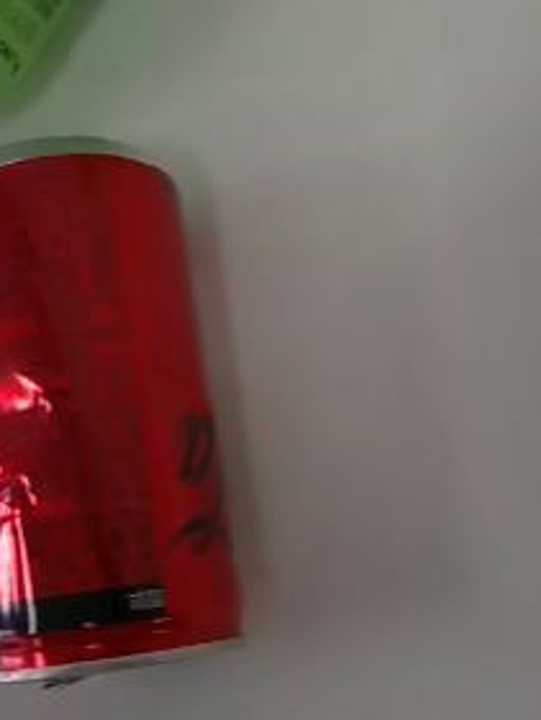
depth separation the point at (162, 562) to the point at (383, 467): 38 mm
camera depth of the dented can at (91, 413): 187 mm
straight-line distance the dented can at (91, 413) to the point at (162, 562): 31 mm
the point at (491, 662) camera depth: 210 mm
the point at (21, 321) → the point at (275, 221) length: 72 mm
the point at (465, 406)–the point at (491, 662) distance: 54 mm
